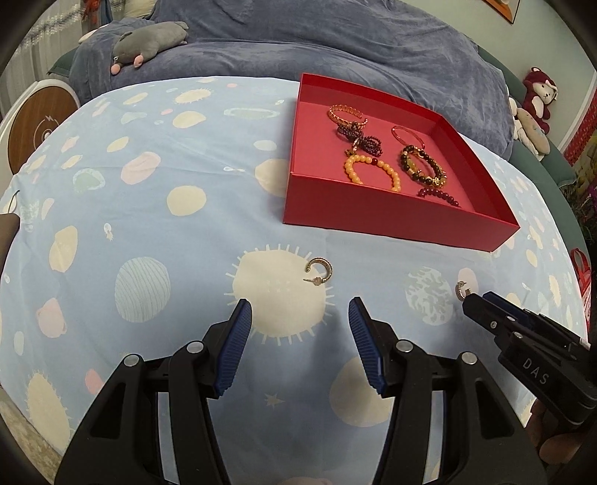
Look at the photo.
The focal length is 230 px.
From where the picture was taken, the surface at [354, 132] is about 253mm away.
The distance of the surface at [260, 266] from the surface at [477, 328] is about 192mm.
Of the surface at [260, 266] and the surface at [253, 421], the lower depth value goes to the surface at [253, 421].
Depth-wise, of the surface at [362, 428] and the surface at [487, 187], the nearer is the surface at [362, 428].
